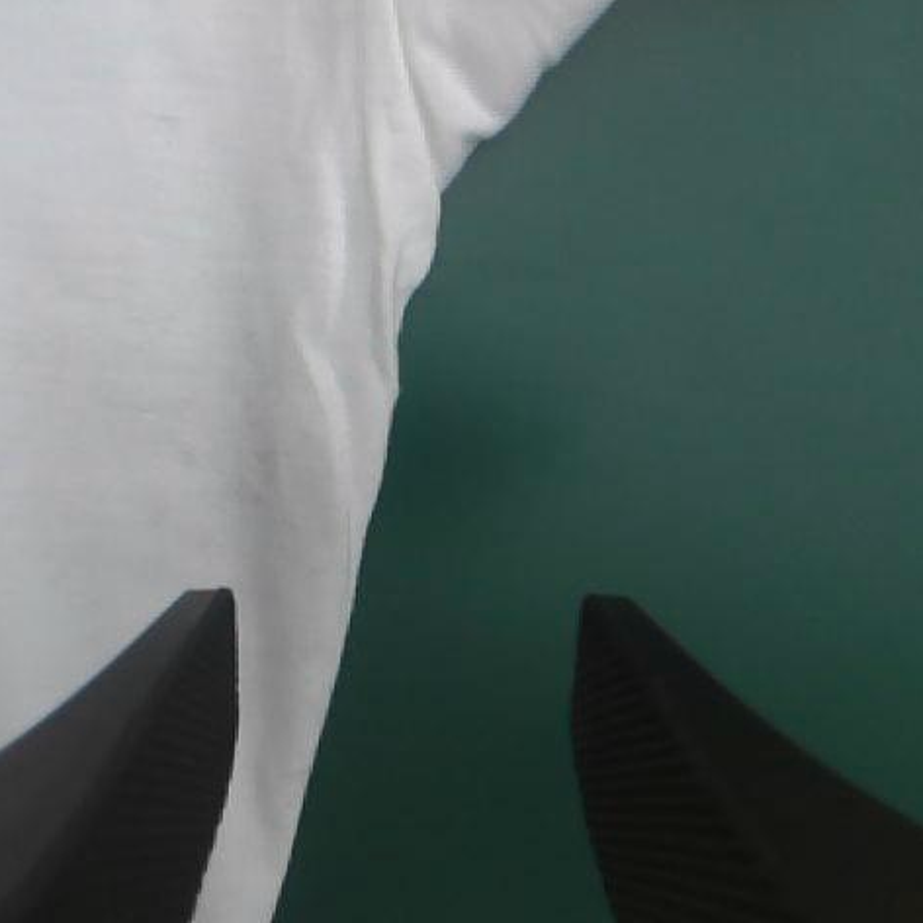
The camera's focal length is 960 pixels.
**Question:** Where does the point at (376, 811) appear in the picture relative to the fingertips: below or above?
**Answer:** In the picture, the point at (376, 811) is below the fingertips.

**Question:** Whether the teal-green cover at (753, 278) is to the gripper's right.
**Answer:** yes

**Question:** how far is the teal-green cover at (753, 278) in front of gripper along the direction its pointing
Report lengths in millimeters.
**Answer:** 92 mm along the approach axis.

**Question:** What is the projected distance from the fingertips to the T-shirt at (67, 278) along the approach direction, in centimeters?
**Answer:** About 8.1 cm.

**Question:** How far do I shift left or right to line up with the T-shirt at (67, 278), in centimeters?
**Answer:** Something like 6.5 cm to the left.

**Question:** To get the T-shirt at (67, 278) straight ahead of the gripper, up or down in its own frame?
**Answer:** Shift up.

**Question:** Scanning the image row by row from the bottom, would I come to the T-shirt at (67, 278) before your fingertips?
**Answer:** No.

